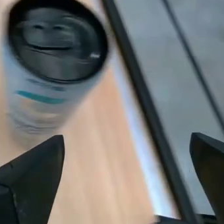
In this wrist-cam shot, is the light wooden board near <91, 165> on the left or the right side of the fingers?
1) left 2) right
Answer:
1) left
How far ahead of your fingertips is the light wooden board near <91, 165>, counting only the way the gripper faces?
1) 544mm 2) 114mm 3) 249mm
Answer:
2) 114mm
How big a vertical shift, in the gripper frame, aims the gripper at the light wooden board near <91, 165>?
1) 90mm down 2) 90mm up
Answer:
1) 90mm down
